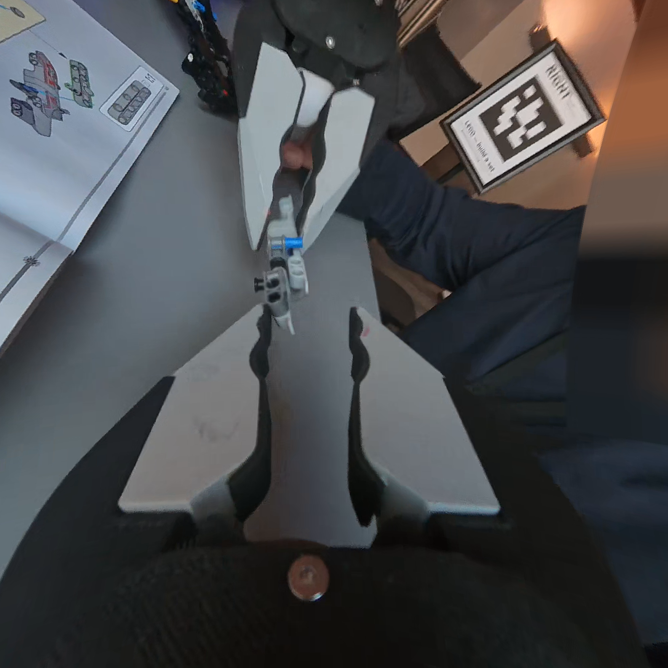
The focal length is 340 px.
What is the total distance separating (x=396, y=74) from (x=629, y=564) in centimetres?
35.0

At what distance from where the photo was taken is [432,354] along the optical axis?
409 mm

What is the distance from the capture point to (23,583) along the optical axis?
0.159ft

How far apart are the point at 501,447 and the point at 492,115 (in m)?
1.153

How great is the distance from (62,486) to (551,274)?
1.435 ft

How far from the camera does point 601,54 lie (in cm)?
461.0

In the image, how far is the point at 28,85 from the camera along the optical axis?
0.158 metres

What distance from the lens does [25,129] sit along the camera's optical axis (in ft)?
0.465

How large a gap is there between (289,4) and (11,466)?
0.233m

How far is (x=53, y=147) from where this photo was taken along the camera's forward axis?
0.486 feet

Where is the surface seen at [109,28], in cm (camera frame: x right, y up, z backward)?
(-15.5, 20.9, -22.8)

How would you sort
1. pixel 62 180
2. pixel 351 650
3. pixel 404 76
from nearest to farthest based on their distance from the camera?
pixel 351 650 < pixel 62 180 < pixel 404 76

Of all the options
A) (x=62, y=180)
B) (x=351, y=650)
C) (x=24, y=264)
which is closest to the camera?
(x=351, y=650)

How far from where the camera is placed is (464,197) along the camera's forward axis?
0.451 metres

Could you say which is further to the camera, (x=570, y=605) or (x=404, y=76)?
(x=404, y=76)

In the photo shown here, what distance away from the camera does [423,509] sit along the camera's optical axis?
6.3 cm

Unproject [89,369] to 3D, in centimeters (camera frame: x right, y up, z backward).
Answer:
(-9.3, -1.4, -12.2)

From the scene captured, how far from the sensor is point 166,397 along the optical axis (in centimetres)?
8.4

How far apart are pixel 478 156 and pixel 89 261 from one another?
3.591 ft

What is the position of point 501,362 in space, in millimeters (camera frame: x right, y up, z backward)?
(169, -30, -358)

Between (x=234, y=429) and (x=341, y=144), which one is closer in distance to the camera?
(x=234, y=429)

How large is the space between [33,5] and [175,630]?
305 mm

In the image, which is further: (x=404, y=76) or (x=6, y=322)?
(x=404, y=76)
